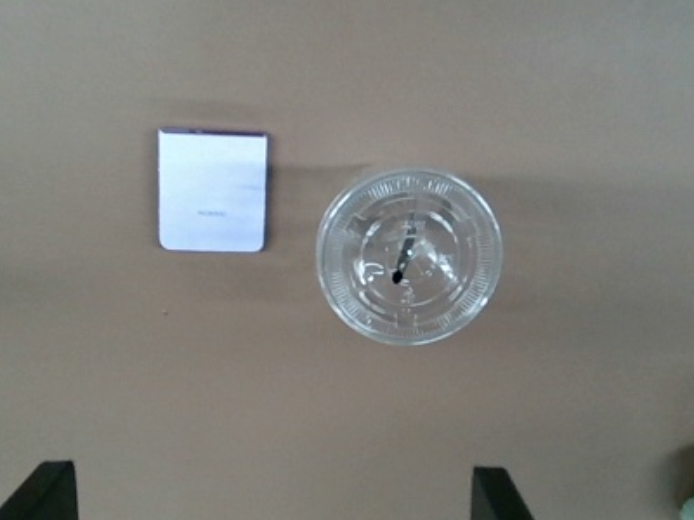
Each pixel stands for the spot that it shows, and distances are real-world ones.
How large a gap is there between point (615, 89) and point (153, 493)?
47.5 cm

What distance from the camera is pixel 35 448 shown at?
1.733 feet

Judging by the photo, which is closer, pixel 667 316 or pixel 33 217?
pixel 33 217

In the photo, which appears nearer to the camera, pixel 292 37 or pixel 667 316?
pixel 292 37

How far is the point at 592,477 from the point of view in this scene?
57.2 centimetres

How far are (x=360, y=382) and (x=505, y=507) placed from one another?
40.7 centimetres

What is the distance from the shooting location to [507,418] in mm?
551

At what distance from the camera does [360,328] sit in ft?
1.209

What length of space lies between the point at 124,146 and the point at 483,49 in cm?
26.3

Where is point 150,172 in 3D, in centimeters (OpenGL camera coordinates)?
(-14.2, 6.3, -47.7)

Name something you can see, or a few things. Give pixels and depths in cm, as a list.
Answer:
- phone (214, 191): 47.9 cm
- cup (410, 257): 36.3 cm

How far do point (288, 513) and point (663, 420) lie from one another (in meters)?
0.318

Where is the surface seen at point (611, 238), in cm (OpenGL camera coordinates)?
(20.1, 1.7, -51.5)

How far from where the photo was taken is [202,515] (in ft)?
1.822

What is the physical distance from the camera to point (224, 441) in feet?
1.766

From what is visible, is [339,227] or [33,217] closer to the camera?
[339,227]

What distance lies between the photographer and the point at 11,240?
48.3cm

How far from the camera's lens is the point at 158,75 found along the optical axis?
0.459 m
